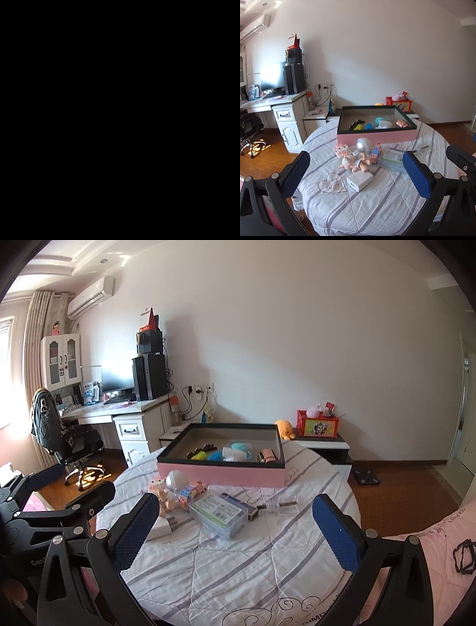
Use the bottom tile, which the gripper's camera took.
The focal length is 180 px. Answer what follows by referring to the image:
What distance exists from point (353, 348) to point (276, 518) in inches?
64.63

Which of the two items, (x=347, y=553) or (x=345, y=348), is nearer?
(x=347, y=553)

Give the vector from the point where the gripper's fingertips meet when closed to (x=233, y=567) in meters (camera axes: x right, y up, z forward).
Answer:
(-0.003, -0.130, 0.076)

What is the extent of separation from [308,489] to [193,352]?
1.486m

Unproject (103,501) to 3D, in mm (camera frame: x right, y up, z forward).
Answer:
(-102, -45, 111)

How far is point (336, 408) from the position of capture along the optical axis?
1.436 m

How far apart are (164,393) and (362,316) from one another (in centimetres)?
195.6

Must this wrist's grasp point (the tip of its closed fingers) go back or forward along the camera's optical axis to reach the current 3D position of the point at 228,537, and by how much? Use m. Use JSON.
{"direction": "forward", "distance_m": 0.119}

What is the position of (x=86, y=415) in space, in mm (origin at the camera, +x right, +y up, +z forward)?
(-1302, 245, 1208)

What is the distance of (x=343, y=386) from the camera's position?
53.12 inches

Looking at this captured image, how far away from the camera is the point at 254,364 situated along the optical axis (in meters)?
1.408

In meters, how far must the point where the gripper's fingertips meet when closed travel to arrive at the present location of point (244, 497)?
0.226

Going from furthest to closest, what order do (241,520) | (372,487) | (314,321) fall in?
(372,487)
(314,321)
(241,520)

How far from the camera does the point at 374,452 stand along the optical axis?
1528 millimetres

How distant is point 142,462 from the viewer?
0.464m

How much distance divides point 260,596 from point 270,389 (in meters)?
1.479

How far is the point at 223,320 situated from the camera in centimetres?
128.7

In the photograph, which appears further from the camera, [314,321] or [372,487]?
[372,487]

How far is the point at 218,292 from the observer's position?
1178mm

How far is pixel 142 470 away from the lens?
0.428 m

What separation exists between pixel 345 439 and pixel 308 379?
0.680 meters

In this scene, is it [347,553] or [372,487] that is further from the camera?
[372,487]

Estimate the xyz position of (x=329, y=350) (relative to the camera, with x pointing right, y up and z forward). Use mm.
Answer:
(798, 785, 1256)

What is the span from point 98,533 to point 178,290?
189.8cm

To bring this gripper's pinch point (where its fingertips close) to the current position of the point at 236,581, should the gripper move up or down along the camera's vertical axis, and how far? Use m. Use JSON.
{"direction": "down", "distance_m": 0.138}

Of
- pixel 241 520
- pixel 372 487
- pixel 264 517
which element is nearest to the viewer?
pixel 241 520

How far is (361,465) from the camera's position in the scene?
1.583 m
